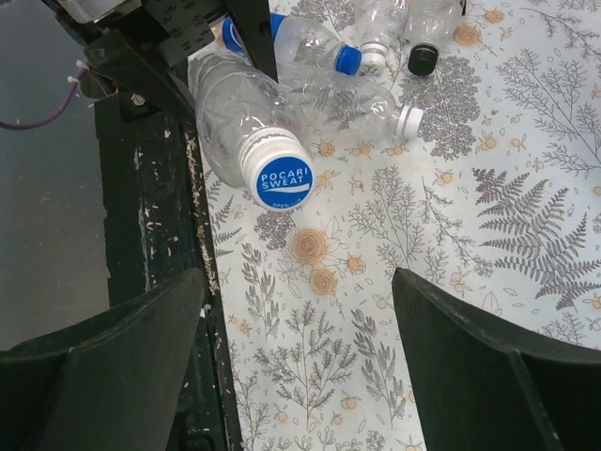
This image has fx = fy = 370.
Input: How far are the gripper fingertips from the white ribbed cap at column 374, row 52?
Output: about 14.2 in
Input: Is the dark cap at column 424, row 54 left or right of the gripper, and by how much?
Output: 5.3 in right
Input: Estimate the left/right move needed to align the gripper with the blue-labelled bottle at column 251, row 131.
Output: 0.8 in left
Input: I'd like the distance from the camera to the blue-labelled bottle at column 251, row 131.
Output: about 6.5 in
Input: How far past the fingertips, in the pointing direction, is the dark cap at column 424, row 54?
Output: about 12.5 in
